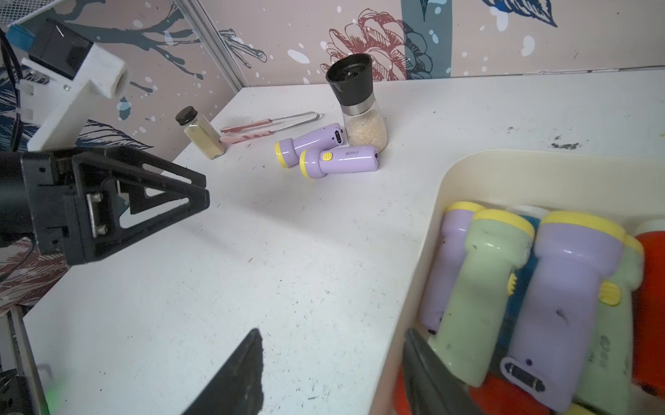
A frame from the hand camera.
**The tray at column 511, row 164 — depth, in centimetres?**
23.3 centimetres

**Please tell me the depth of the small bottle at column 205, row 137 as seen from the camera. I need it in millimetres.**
523 millimetres

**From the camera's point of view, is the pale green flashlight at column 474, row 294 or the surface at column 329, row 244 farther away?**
the surface at column 329, row 244

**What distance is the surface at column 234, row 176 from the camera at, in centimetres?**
49.9 centimetres

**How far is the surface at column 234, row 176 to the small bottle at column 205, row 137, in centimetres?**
11.2 centimetres

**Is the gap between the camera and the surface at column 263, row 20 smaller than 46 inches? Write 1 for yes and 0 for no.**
1

